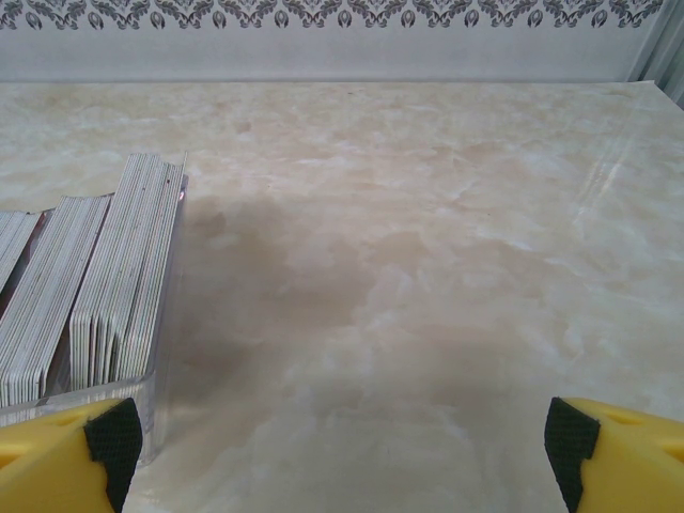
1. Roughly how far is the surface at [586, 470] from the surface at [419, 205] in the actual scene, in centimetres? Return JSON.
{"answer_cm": 20.7}
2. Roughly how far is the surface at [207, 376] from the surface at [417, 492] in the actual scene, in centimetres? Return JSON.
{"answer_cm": 10.2}
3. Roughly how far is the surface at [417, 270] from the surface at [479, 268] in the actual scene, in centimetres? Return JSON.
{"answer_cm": 3.5}
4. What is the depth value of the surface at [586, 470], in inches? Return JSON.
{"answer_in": 3.1}
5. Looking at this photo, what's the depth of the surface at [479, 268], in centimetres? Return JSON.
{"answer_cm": 23.5}
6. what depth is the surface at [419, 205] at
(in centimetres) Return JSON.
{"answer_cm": 27.3}
